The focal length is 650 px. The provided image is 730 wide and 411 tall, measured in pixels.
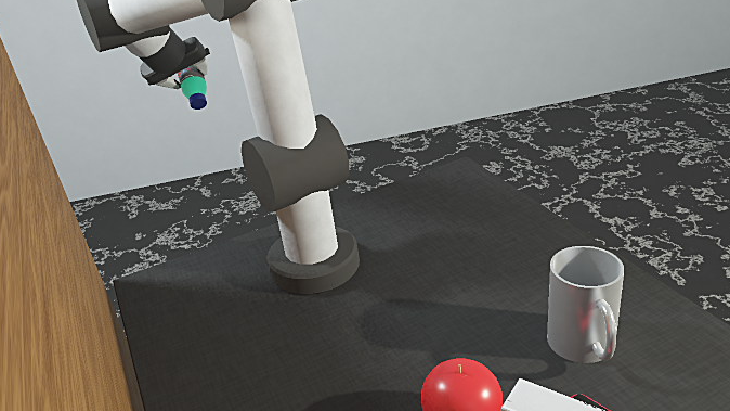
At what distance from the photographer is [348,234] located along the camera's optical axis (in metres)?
0.962

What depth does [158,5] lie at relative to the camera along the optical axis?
85.8cm

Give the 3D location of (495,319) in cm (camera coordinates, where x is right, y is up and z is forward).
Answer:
(16.6, -14.5, 82.0)

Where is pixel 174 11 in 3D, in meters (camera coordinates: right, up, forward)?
(-0.250, 0.255, 0.850)

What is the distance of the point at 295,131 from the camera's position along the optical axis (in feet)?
2.666

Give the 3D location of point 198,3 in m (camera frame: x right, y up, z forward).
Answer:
(-0.207, 0.251, 0.806)

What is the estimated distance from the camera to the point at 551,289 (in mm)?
728

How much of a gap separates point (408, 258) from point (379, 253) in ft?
0.157

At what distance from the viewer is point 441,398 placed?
0.637 metres

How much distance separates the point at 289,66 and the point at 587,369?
0.495 metres

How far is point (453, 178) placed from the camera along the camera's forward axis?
3.740ft

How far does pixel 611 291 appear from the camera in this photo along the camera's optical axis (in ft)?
2.267

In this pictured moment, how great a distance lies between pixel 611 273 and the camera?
0.739 metres

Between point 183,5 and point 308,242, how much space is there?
0.348 metres

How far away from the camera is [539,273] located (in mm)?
888
